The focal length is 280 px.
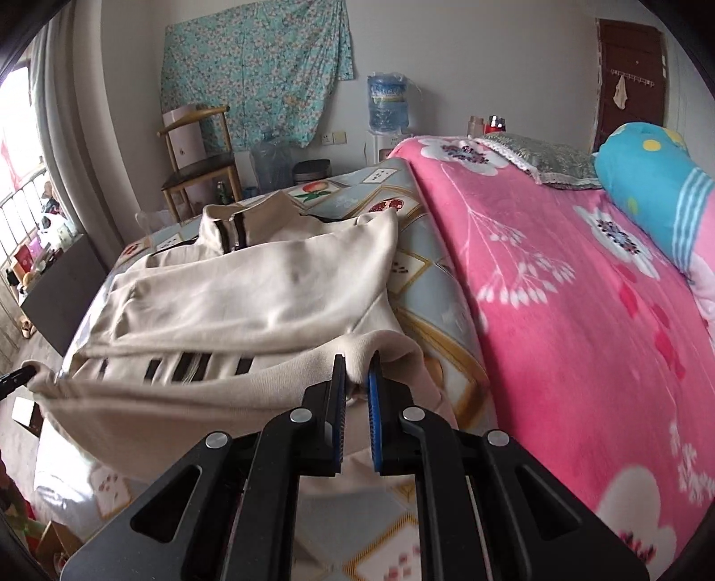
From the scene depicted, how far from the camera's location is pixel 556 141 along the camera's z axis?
1.666 metres

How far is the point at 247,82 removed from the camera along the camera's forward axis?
129.9 cm

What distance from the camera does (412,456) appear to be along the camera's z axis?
63mm

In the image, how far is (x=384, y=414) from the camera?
0.255 feet

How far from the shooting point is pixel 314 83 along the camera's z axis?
1393 millimetres

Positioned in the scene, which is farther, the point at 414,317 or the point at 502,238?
the point at 502,238

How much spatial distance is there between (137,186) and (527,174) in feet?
6.156

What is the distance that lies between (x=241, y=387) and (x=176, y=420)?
58 mm

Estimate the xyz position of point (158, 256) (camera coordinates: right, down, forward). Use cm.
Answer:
(-36.2, -7.2, 41.2)

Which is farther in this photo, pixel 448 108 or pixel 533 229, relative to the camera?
pixel 448 108

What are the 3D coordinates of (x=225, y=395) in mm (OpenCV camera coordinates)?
(-83, 64, 154)

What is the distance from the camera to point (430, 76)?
1.389 m

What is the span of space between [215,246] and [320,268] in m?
0.204

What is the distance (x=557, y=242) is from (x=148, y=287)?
623 millimetres

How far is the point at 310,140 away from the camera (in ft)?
5.322

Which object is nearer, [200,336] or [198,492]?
[198,492]

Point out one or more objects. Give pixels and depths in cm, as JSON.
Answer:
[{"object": "pink blanket", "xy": [559, 291], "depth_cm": 25.2}]

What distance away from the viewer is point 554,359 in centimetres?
19.6
